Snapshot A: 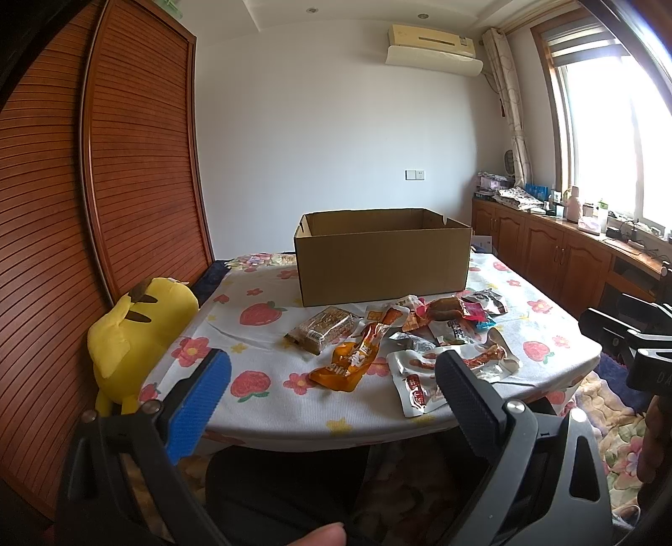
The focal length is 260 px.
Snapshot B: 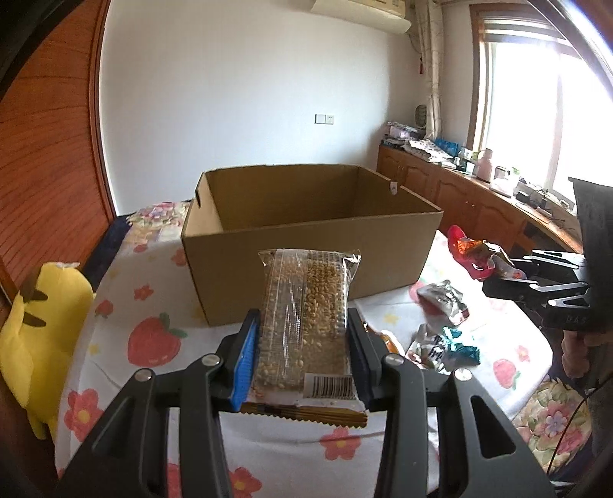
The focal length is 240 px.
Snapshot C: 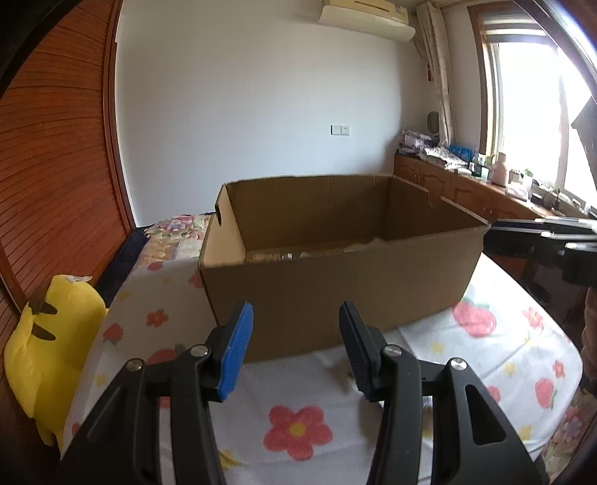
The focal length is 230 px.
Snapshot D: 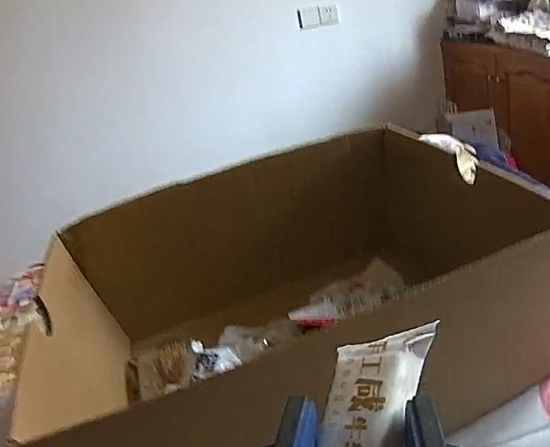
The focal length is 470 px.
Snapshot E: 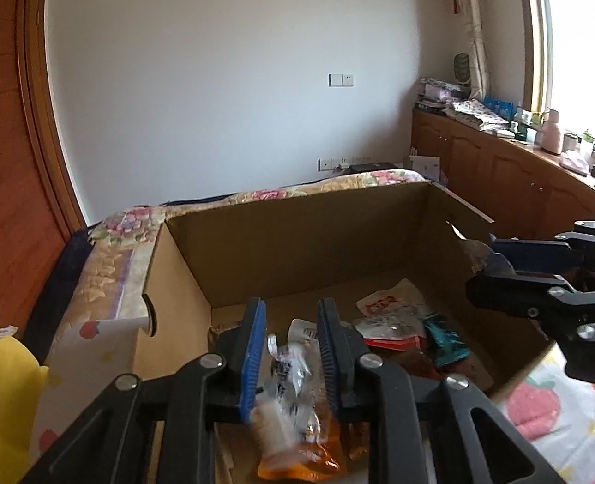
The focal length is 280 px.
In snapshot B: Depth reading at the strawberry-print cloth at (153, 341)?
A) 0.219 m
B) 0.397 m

A) 0.219 m

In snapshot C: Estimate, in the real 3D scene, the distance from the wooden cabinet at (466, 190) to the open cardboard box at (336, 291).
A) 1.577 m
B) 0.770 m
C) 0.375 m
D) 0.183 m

A) 1.577 m

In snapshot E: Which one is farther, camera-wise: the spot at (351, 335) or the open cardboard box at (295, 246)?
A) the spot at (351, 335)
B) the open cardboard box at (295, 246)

B) the open cardboard box at (295, 246)

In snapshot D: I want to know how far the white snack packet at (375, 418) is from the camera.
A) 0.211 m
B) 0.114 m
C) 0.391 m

B) 0.114 m

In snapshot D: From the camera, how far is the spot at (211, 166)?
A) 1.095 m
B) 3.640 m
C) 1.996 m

C) 1.996 m

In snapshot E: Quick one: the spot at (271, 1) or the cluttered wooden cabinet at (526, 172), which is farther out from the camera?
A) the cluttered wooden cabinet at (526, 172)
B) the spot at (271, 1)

B) the spot at (271, 1)

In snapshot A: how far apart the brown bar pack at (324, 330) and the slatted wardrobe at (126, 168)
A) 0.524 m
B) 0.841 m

B) 0.841 m

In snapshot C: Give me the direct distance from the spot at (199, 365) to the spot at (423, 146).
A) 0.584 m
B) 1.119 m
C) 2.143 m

C) 2.143 m

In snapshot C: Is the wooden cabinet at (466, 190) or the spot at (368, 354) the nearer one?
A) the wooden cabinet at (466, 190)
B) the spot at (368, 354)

B) the spot at (368, 354)

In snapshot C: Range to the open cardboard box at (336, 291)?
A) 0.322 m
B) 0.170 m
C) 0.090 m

B) 0.170 m

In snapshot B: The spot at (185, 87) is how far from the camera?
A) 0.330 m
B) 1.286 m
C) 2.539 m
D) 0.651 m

B) 1.286 m

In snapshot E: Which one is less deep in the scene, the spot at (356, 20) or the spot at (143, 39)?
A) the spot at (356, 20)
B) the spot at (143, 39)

B) the spot at (143, 39)

